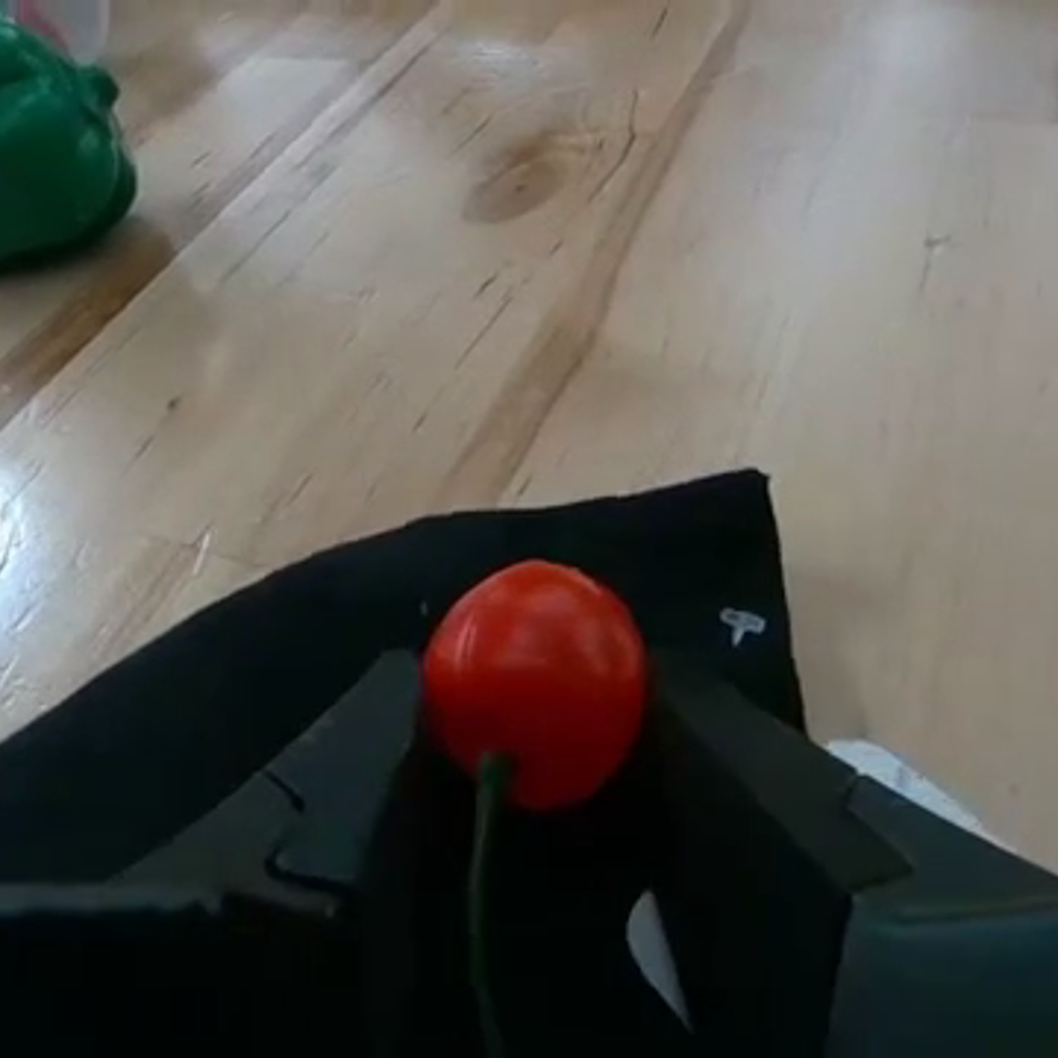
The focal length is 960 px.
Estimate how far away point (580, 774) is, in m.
0.091
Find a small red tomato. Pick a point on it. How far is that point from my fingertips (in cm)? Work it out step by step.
Where the fingertips would meet: at (547, 705), depth: about 11.0 cm
Small red tomato: at (536, 677), depth: about 8.9 cm
Forward = object depth - fingertip depth = 8.9 - 11.0 = -2.1 cm
Right of the fingertips: about -0.3 cm
Down from the fingertips: about -0.6 cm
Total distance = sqrt(forward^2 + right^2 + down^2) = sqrt((-2.1)^2 + (-0.3)^2 + (-0.6)^2) = 2.2 cm
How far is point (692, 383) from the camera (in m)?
0.150
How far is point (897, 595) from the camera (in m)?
0.118
